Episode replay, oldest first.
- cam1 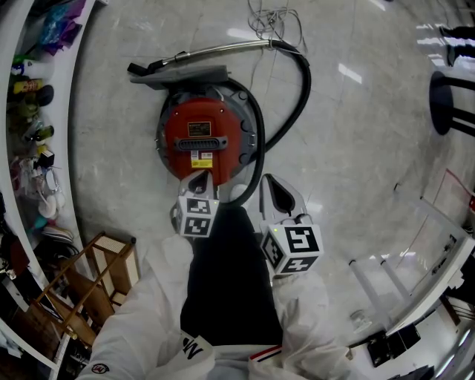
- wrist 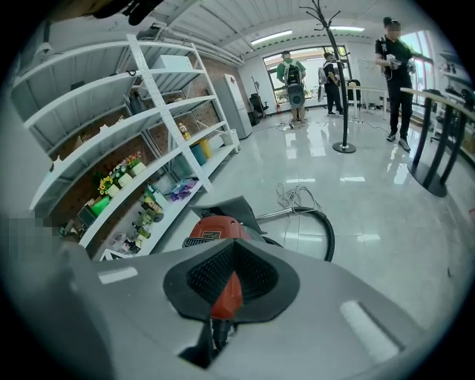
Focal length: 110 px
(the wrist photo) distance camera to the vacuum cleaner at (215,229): 30 centimetres
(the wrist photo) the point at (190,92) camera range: 169 centimetres
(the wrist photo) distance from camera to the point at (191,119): 176 centimetres
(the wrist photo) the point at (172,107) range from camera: 83 centimetres
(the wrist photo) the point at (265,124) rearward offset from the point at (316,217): 255 centimetres
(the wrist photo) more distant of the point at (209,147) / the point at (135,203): The point at (209,147)
